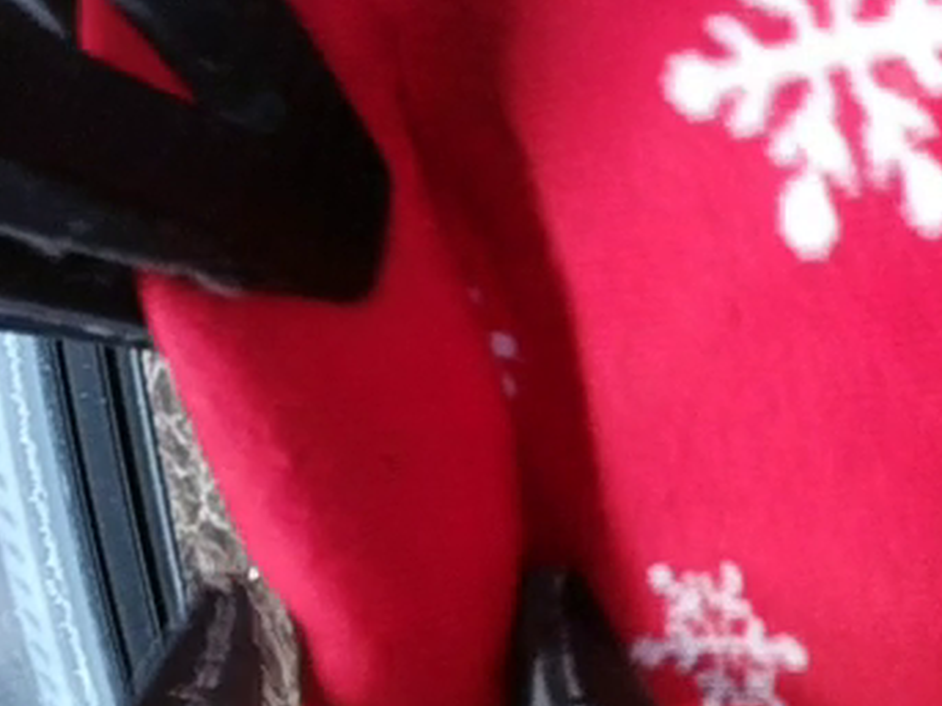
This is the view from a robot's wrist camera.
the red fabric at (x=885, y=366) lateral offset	Right: 3 cm.
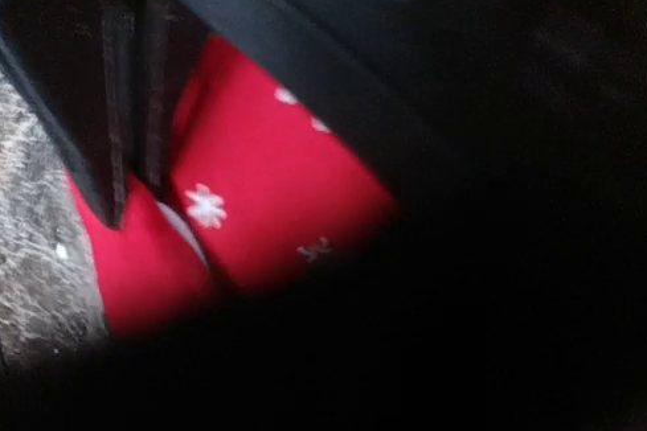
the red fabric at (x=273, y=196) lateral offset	Left: 1 cm.
